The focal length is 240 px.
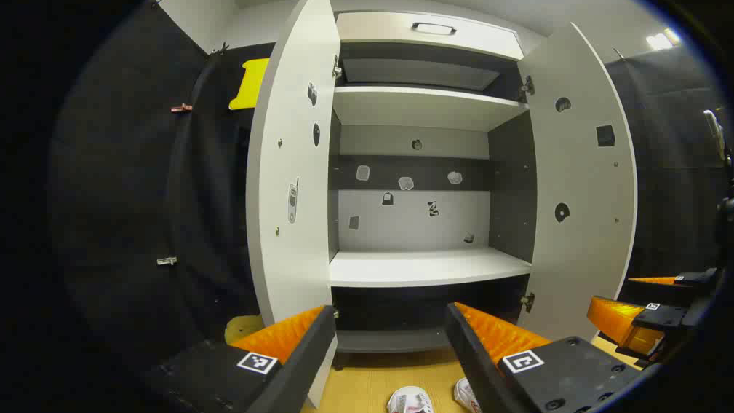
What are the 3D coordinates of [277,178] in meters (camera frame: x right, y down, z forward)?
(-0.090, -0.031, 0.220)

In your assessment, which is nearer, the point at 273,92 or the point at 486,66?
the point at 273,92

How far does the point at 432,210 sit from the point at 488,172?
23.5cm

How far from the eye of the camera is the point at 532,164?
42.3 cm

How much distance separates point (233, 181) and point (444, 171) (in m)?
0.771

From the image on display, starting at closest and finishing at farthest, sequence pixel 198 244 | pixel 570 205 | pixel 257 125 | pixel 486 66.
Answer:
pixel 257 125 → pixel 570 205 → pixel 486 66 → pixel 198 244

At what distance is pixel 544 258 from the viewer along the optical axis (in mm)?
366

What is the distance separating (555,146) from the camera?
13.03 inches

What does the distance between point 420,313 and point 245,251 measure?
0.674 m

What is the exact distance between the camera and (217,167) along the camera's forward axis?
78.6 centimetres

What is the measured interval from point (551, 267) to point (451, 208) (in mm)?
376

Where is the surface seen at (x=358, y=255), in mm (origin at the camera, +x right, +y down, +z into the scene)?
(-25, 150, 616)

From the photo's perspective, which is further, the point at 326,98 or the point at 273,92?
the point at 326,98

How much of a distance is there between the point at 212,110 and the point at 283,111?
2.972 feet

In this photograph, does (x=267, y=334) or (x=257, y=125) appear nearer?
(x=267, y=334)

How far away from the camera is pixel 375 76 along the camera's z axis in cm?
61.3

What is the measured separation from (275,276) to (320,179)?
21.5 cm

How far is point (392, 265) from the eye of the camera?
523 millimetres

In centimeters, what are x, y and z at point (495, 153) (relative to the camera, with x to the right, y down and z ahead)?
(39.0, -18.3, 61.2)

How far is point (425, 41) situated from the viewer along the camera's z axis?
0.388 meters

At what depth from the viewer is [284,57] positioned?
0.184 meters

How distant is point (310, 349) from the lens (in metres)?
0.099

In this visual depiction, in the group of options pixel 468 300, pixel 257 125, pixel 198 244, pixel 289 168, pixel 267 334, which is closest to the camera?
pixel 267 334
